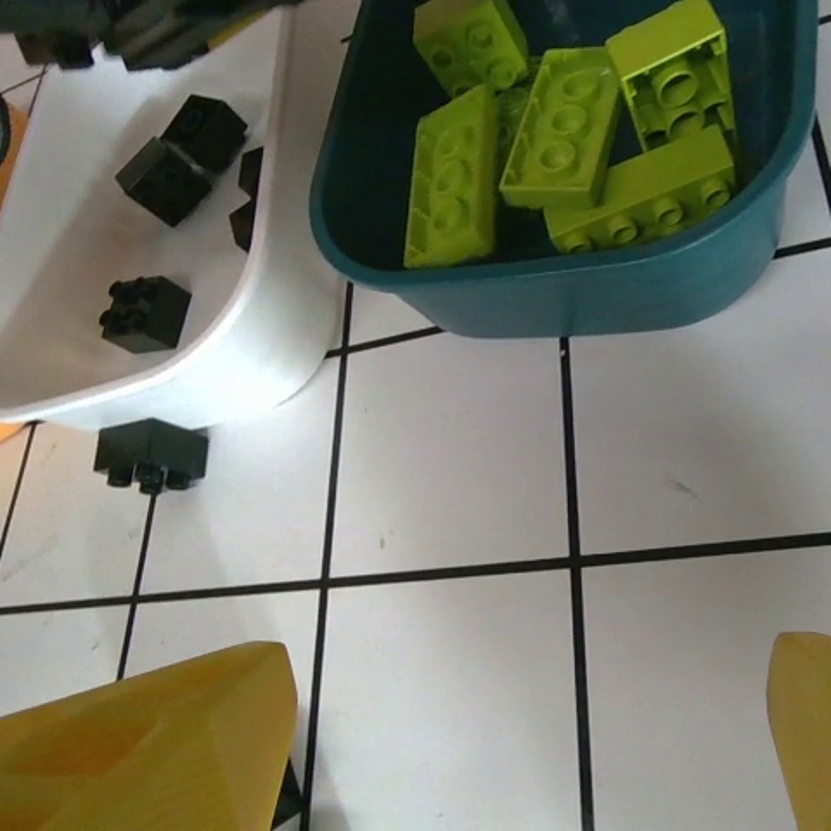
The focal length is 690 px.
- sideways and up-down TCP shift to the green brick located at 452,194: Left 23 mm, up 38 mm.
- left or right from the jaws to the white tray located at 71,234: Left.
